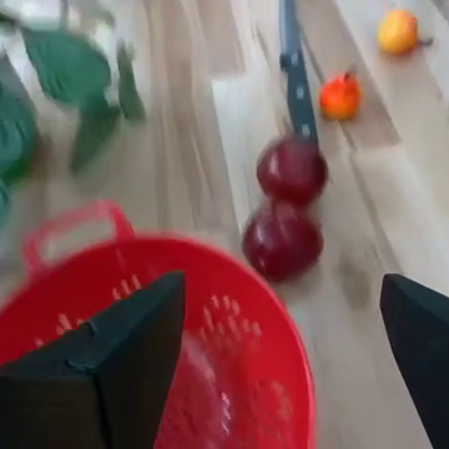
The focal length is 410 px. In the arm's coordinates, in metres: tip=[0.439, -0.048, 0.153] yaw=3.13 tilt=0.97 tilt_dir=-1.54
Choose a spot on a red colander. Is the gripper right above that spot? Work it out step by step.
Red colander: pixel (241, 398)
Spot straight below the gripper: (286, 379)
Error right in the image ≈ -0.024 m
Error up in the image ≈ 0.002 m
Image right, in the arm's axes = (cos(yaw), sin(yaw)) = (cos(3.13), sin(3.13)) = (-1.000, 0.012)
Image up, in the arm's axes = (-sin(yaw), cos(yaw)) = (-0.012, -1.000)
Move = error right × image right + error up × image up = -0.024 × (-1.000, 0.012) + 0.002 × (-0.012, -1.000) = (0.024, -0.002) m
New position = tip + move = (0.439, -0.048) + (0.024, -0.002) = (0.463, -0.050) m
Distance to move = √(0.024² + (-0.002)²) = 0.024 m
Lined up (within 0.02 m)? 0.024 ≥ 0.02, so no
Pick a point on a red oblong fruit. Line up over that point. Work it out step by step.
Red oblong fruit: pixel (291, 167)
Spot straight below the gripper: (286, 379)
Error right in the image ≈ 0.010 m
Error up in the image ≈ 0.128 m
Image right, in the arm's axes = (cos(yaw), sin(yaw)) = (cos(3.13), sin(3.13)) = (-1.000, 0.012)
Image up, in the arm's axes = (-sin(yaw), cos(yaw)) = (-0.012, -1.000)
Move = error right × image right + error up × image up = 0.010 × (-1.000, 0.012) + 0.128 × (-0.012, -1.000) = (-0.012, -0.128) m
New position = tip + move = (0.439, -0.048) + (-0.012, -0.128) = (0.427, -0.176) m
Distance to move = √((-0.012)² + (-0.128)²) = 0.129 m
Lined up before moving (within 0.02 m)? 0.129 ≥ 0.02, so no
